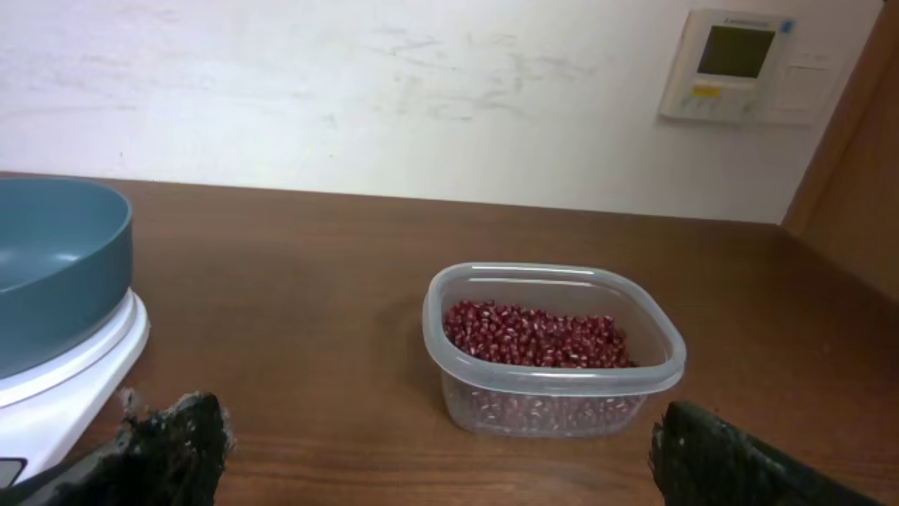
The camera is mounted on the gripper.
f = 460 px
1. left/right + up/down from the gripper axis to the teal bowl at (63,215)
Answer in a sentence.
Aligning the claw with the teal bowl at (63,215) in the tool frame takes 284 mm to the left and 43 mm down.
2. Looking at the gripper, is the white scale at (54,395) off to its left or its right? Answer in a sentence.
Horizontally, the white scale at (54,395) is offset from the gripper to the left.
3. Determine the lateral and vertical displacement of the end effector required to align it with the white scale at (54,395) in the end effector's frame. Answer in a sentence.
The alignment correction needed for the white scale at (54,395) in gripper coordinates is 229 mm to the left and 114 mm down.
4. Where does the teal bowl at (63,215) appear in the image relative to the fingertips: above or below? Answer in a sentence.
In the image, the teal bowl at (63,215) is above the fingertips.
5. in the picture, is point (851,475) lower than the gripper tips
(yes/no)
Yes.
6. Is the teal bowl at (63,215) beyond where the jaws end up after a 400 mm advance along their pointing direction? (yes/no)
No.
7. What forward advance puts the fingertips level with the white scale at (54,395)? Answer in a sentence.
Measured along the approach axis, the fingertips are short of the white scale at (54,395) by 131 mm.
